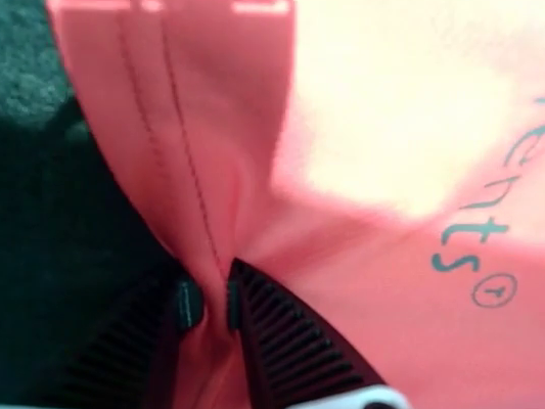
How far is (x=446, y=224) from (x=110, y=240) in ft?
0.294

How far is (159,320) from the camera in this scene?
0.324 feet

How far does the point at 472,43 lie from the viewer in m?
0.109

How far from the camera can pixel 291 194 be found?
11.7cm

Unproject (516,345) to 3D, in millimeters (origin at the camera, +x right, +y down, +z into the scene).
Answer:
(82, 47, 160)

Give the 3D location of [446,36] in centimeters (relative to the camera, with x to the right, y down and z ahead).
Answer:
(3.9, -3.7, 10.6)

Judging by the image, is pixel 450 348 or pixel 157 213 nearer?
pixel 157 213

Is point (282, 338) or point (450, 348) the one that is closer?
point (282, 338)

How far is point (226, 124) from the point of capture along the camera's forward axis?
104mm

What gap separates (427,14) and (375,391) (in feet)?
0.256

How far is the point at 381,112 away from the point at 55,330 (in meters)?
0.103

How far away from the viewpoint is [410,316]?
0.480ft

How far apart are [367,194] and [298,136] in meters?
0.025

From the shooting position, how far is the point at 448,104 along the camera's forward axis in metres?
0.116

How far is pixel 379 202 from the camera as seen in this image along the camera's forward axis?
122mm

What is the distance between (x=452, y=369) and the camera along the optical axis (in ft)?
0.525

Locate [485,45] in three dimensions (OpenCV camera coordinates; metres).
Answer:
(0.049, -0.036, 0.110)

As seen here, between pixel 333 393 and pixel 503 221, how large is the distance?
0.079m

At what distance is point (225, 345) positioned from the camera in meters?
0.128

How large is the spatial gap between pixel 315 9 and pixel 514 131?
0.063m
